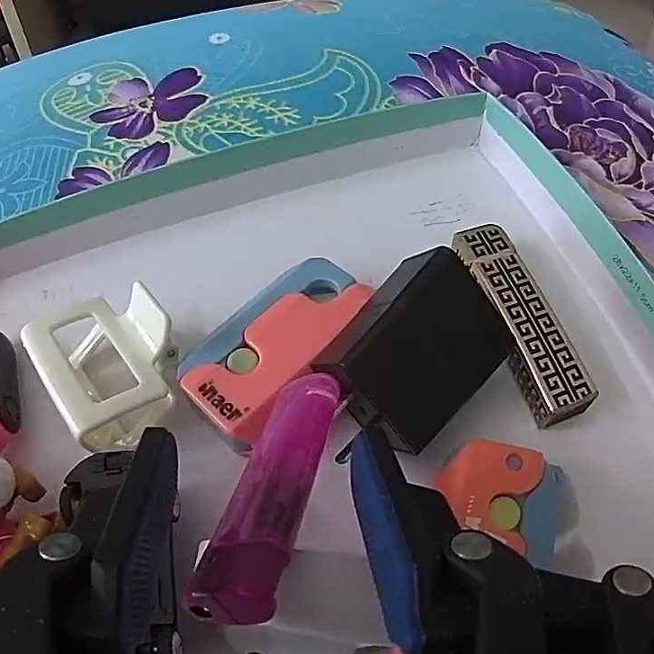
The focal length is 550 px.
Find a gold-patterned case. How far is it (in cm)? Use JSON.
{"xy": [527, 339], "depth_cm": 17.2}
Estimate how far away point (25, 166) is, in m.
0.28
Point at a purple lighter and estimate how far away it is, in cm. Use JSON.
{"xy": [272, 493], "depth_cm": 11.5}
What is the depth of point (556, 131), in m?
0.25
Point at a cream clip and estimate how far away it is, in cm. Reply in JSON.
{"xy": [96, 367], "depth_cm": 17.4}
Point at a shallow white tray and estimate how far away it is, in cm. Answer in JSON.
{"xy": [191, 192], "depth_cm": 23.5}
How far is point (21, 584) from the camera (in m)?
0.07
